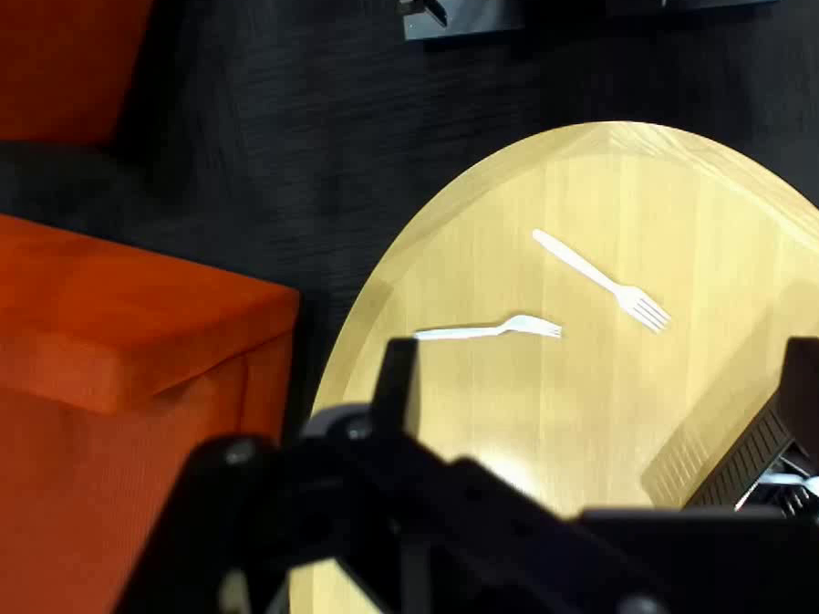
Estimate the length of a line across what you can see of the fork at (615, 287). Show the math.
Actual span ≈ 14.9 cm
Edge pixels: (550, 235), (665, 326)
Span in the image = √((665 - 550)² + (326 - 235)²) = 147 px
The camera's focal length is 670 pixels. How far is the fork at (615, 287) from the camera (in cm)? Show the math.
Distance = focal length · actual span / span in the image = 670 · 14.9 / 147 = 67.9 cm
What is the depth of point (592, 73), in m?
1.158
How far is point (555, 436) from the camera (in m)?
0.720
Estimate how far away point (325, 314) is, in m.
1.310
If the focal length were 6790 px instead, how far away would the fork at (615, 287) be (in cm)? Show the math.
Distance = focal length · actual span / span in the image = 6790 · 14.9 / 147 = 688.2 cm
